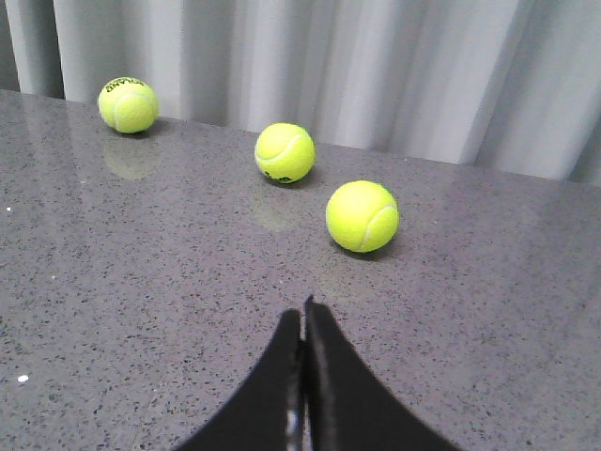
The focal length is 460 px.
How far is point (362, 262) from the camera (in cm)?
42.5
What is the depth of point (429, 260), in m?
0.442
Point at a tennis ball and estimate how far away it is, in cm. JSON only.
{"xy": [128, 103], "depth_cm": 54.0}
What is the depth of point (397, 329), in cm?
35.9
